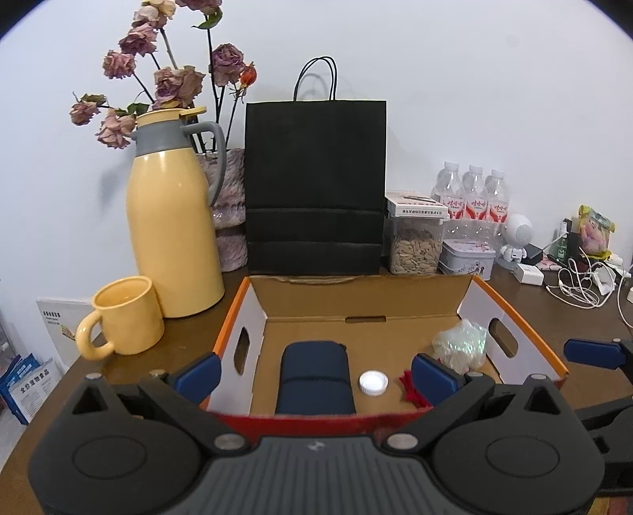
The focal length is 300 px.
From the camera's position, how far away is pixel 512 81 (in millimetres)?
459

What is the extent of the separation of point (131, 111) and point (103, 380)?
1.822ft

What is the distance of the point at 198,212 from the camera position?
15.47 inches

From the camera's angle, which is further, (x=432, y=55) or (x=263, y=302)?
(x=432, y=55)

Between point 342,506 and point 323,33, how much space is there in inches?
27.80

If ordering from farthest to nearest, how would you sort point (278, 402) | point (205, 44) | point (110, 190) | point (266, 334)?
point (110, 190)
point (205, 44)
point (266, 334)
point (278, 402)

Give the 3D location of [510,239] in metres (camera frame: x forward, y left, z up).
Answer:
(0.585, -0.460, 0.111)

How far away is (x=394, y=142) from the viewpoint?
22.02 inches

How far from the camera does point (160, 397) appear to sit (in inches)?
2.96

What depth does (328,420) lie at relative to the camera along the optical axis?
0.185 metres

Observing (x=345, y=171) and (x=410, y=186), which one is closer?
(x=345, y=171)

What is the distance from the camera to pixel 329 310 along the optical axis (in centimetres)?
41.3

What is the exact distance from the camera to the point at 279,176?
49.8 centimetres

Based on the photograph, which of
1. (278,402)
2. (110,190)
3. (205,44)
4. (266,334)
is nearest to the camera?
(278,402)

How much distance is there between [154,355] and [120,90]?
2.170ft

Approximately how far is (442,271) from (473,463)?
58.2cm

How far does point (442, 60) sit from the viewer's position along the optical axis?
46.3 centimetres

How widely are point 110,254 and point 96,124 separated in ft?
1.224

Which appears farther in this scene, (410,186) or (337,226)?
(410,186)

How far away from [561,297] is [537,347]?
363 millimetres

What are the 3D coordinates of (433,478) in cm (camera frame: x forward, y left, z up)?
(4.6, -2.3, -3.8)

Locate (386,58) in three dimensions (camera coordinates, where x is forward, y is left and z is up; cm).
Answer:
(47.5, -14.7, 48.2)

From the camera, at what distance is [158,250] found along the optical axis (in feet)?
1.231
